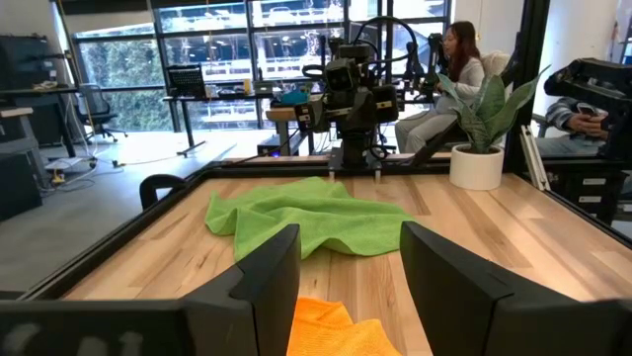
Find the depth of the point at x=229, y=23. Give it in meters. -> 3.81 m
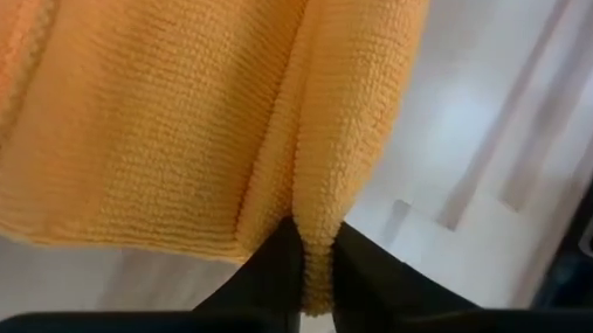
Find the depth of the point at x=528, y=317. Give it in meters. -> 0.04 m
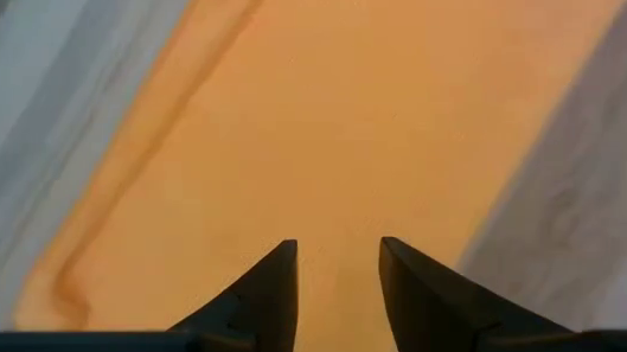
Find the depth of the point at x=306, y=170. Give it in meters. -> 0.17 m
